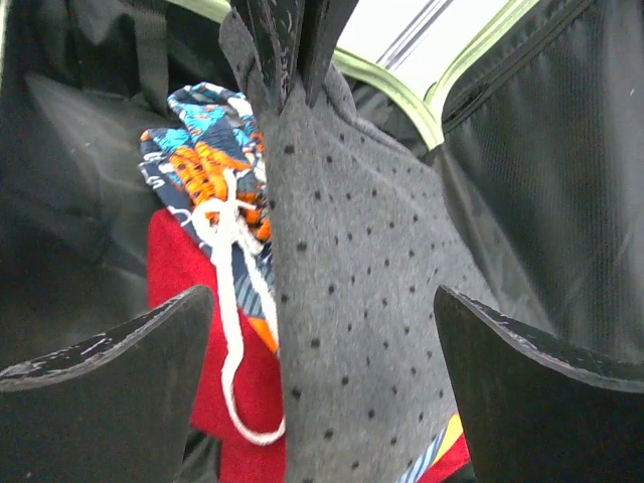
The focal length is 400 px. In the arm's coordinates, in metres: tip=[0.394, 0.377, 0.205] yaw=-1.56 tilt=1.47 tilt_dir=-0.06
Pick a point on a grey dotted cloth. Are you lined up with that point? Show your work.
Grey dotted cloth: at (367, 244)
Spot straight below the gripper: (304, 307)
Error right in the picture ≈ 0.041 m
Error up in the picture ≈ 0.048 m
Picture right, in the arm's axes = (cos(yaw), sin(yaw)) = (cos(-1.56), sin(-1.56)) = (0.011, -1.000)
Picture up, in the arm's axes = (-sin(yaw), cos(yaw)) = (1.000, 0.011)
Move = error right × picture right + error up × picture up = 0.041 × (0.011, -1.000) + 0.048 × (1.000, 0.011) = (0.048, -0.040) m
Target = tip + move = (0.394, 0.377) + (0.048, -0.040) = (0.442, 0.337) m
Length of the move = √(0.048² + (-0.040)²) = 0.062 m
Lined up (within 0.02 m)? 0.062 ≥ 0.02, so no
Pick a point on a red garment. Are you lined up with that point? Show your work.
Red garment: at (179, 267)
Spot straight below the gripper: (304, 307)
Error right in the picture ≈ -0.030 m
Error up in the picture ≈ 0.049 m
Picture right, in the arm's axes = (cos(yaw), sin(yaw)) = (cos(-1.56), sin(-1.56)) = (0.011, -1.000)
Picture up, in the arm's axes = (-sin(yaw), cos(yaw)) = (1.000, 0.011)
Move = error right × picture right + error up × picture up = -0.030 × (0.011, -1.000) + 0.049 × (1.000, 0.011) = (0.049, 0.031) m
Target = tip + move = (0.394, 0.377) + (0.049, 0.031) = (0.443, 0.408) m
Length of the move = √(0.049² + 0.031²) = 0.058 m
Lined up (within 0.02 m)? 0.058 ≥ 0.02, so no
